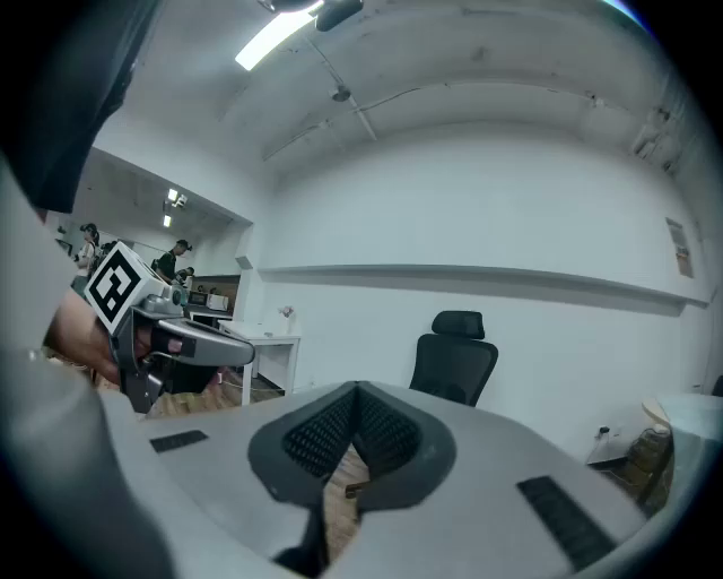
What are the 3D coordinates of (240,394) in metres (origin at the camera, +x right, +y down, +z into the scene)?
(-1.290, 1.060, 1.406)

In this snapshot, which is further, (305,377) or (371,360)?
(305,377)

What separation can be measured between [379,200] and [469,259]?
0.88m

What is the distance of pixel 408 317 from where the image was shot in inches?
48.04

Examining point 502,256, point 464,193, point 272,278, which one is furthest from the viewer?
point 272,278

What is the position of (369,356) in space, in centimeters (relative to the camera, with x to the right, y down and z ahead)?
(5.4, 50.1, 129.1)

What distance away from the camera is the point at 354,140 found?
155.4 cm

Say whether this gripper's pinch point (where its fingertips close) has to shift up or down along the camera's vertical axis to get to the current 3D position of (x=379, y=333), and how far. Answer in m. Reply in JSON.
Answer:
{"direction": "down", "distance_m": 0.258}

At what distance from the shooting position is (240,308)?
2027 millimetres

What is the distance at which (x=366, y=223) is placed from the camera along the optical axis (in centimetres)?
136.9

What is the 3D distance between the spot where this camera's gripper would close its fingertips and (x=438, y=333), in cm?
110.7

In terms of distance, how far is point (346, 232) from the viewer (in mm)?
1449

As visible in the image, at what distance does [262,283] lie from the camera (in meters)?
2.14

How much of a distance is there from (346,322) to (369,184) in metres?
1.28

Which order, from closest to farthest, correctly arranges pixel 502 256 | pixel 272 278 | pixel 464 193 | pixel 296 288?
pixel 502 256, pixel 464 193, pixel 296 288, pixel 272 278

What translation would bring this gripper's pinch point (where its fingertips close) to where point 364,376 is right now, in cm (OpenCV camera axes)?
(1.7, 60.8, 117.3)

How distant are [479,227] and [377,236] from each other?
0.73 metres

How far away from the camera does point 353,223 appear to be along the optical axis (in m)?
1.43

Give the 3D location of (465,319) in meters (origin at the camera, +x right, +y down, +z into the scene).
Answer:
(0.642, 0.166, 0.967)

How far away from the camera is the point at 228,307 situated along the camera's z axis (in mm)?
2577

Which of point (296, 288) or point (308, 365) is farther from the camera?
point (296, 288)

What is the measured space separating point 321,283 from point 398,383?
1138 mm

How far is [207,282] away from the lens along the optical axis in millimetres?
3368

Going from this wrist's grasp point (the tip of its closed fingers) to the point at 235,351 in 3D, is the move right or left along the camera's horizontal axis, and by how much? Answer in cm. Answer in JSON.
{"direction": "left", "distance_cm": 13.2}

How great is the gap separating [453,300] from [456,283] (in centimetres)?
12.3

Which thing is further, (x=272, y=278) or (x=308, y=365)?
(x=272, y=278)

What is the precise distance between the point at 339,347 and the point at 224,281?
121.91 inches
